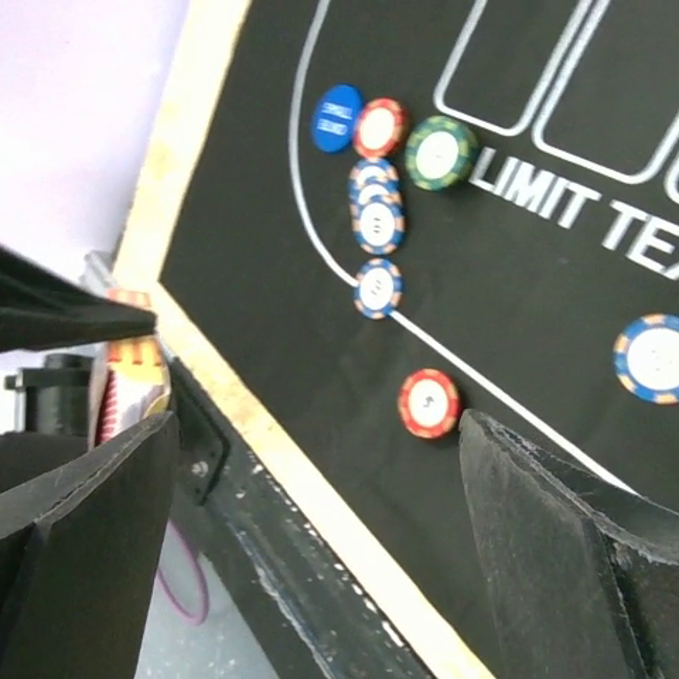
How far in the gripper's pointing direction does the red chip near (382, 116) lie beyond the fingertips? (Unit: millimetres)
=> Close to 306 millimetres.
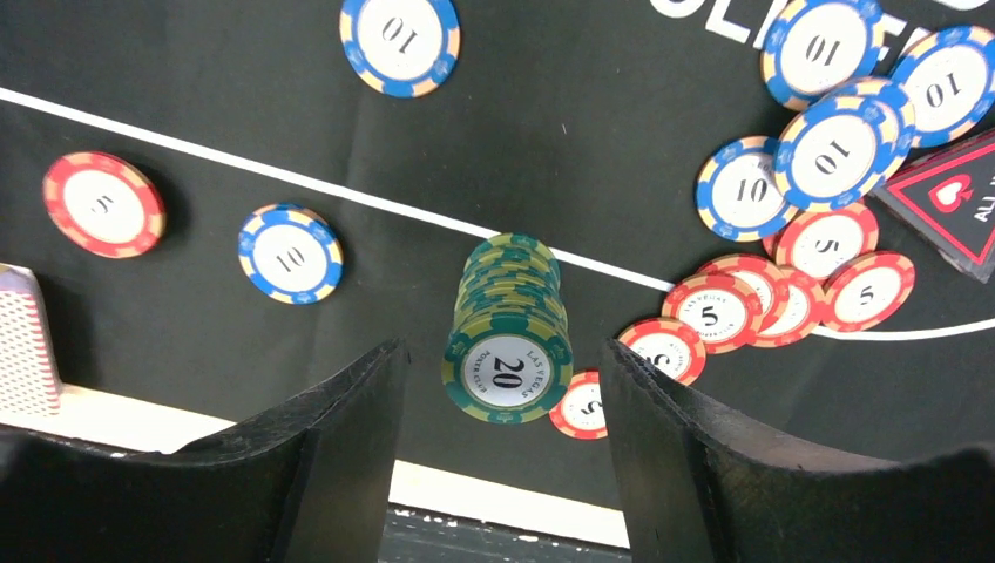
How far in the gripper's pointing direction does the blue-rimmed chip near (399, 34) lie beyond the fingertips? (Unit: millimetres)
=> Close to 96 millimetres.
